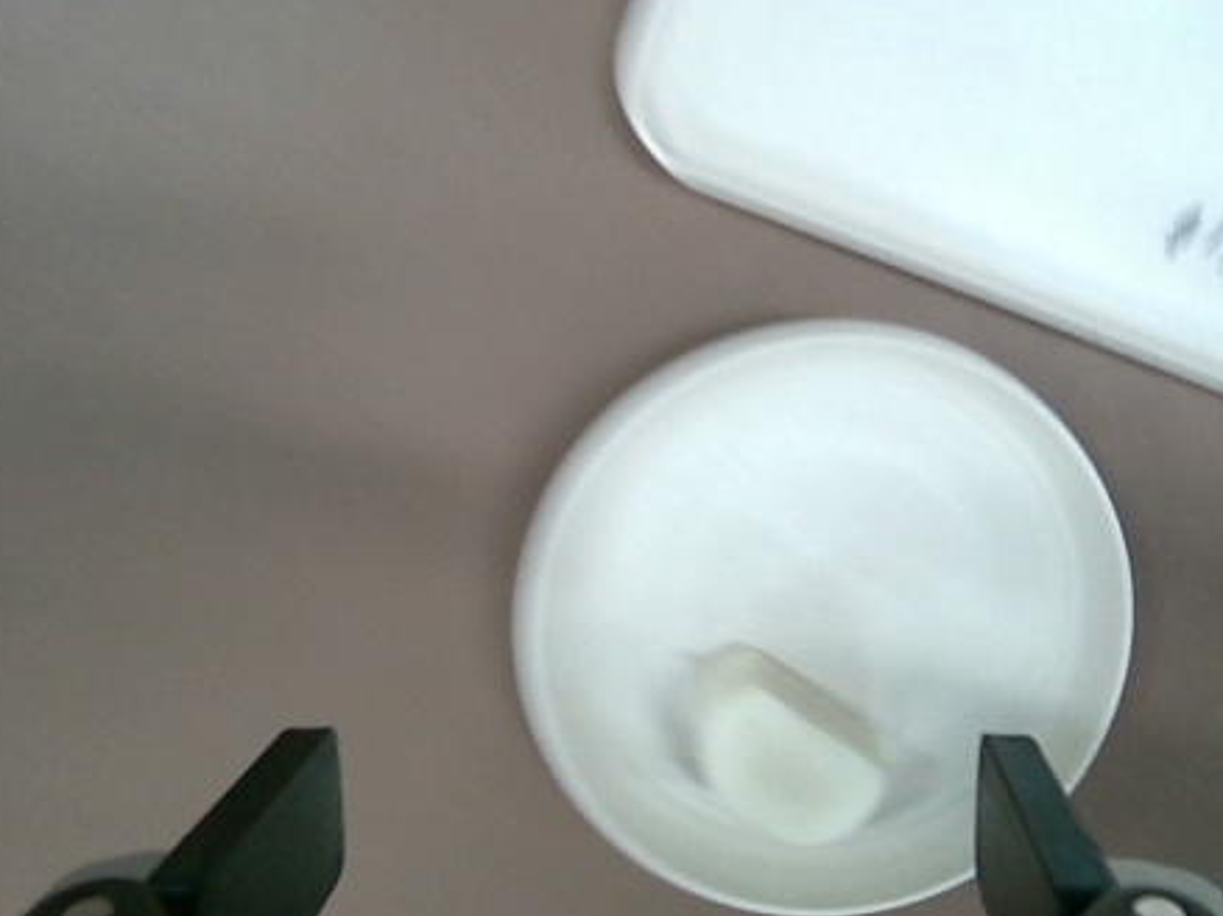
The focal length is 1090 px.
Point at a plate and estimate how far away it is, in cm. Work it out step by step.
Pixel: (939, 462)
Endpoints: (588, 817), (1054, 413)
Apparent size = sqrt((1054 - 588)**2 + (817 - 413)**2) = 617 px
Real size ~ 20.4 cm
Distance from the camera = focal length * real size / apparent size = 1090 * 20.4 / 617 = 36.0 cm
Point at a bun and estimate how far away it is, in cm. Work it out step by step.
Pixel: (783, 738)
Endpoints: (735, 817), (820, 689)
Apparent size = sqrt((820 - 735)**2 + (817 - 689)**2) = 154 px
Real size ~ 4.9 cm
Distance from the camera = focal length * real size / apparent size = 1090 * 4.9 / 154 = 34.7 cm
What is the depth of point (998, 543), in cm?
36.6
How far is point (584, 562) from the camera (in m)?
0.355
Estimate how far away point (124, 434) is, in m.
0.348
